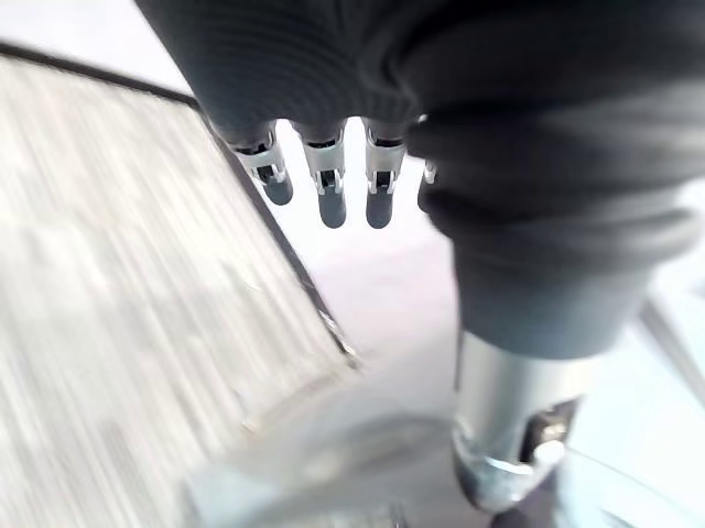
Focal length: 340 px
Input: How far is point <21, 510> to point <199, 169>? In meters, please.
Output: 0.877 m
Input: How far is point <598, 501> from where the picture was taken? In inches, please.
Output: 8.7 in
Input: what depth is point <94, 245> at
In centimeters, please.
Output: 67.7 cm
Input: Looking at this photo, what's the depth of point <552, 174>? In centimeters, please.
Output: 5.2 cm
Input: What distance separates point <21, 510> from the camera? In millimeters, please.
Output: 415 mm
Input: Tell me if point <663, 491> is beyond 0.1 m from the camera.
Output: yes
